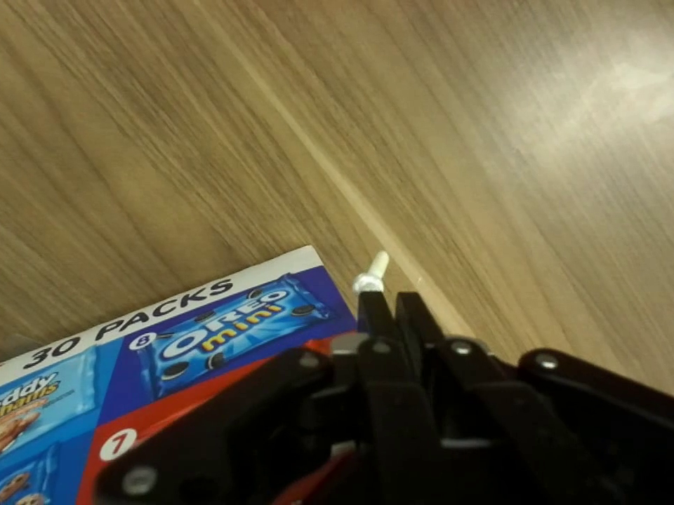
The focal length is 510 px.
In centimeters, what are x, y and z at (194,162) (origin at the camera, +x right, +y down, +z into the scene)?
(-8.3, -5.3, 29.5)

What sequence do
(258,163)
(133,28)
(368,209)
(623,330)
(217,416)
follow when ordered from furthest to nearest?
(623,330), (368,209), (258,163), (133,28), (217,416)

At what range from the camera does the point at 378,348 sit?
129 mm

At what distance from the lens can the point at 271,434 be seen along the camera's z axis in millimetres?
108

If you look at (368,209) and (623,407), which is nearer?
(623,407)

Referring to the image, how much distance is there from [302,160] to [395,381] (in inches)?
8.45

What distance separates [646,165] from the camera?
346mm

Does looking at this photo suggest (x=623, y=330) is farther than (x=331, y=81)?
Yes

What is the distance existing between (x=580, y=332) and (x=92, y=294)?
0.34m

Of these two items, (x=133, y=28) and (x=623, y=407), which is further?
(x=133, y=28)

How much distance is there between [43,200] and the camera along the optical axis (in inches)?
11.33

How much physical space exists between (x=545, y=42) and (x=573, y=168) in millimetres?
80

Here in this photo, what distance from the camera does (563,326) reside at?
38.3 cm

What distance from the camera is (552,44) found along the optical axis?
1.004 ft

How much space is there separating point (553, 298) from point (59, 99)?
0.34 m

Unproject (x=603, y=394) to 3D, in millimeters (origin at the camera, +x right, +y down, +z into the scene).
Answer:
(55, 30, 112)

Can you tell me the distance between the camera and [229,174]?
30.1 cm

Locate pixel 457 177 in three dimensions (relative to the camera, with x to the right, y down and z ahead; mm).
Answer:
(74, -47, 326)

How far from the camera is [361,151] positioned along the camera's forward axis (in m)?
0.31

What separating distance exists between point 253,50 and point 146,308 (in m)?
0.17

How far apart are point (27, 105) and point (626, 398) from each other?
11.71 inches

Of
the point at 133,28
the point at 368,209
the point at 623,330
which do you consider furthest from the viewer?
the point at 623,330

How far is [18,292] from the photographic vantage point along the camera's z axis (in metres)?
0.31
